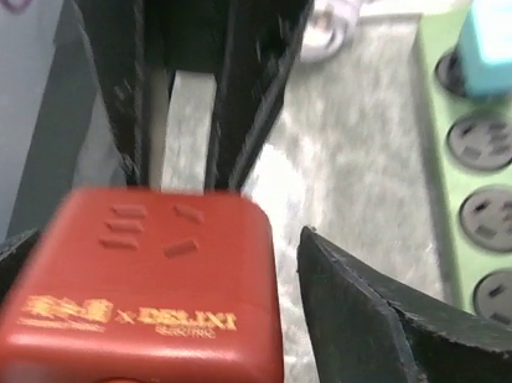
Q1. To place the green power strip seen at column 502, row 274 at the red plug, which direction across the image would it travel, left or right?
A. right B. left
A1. B. left

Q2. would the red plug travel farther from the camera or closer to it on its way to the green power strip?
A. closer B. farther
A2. B. farther

